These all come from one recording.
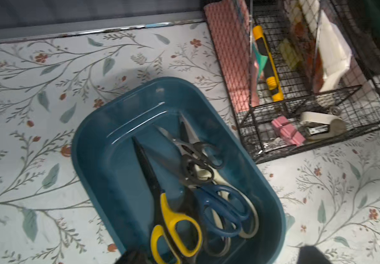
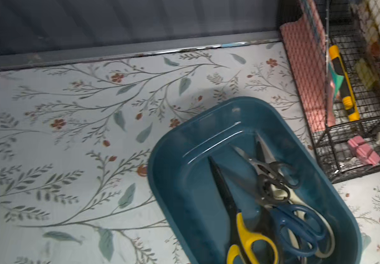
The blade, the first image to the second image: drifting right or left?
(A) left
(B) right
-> (B) right
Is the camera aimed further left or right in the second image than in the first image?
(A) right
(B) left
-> (B) left
